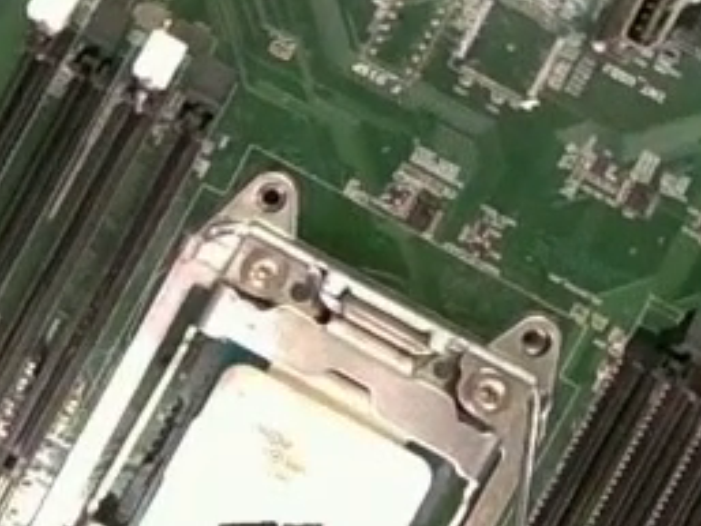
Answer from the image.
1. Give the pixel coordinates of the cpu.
x=287, y=464
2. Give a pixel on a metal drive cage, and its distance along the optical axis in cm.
not in the image
